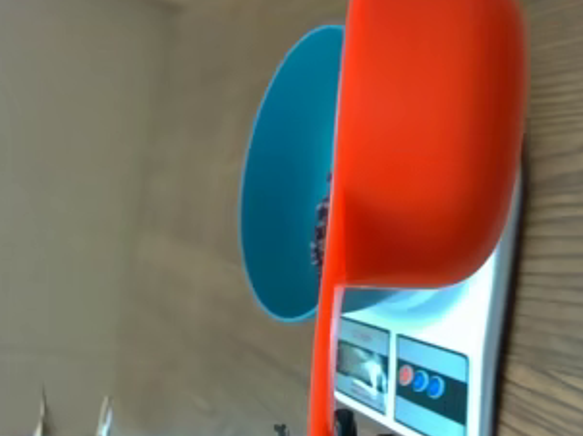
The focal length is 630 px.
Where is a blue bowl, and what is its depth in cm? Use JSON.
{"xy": [288, 164], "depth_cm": 43.0}
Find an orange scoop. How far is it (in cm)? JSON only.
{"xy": [433, 56], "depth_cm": 9.4}
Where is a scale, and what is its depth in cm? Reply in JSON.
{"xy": [416, 342], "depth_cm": 37.7}
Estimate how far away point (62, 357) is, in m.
1.057
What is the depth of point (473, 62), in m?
0.094
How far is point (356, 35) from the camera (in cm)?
9.3
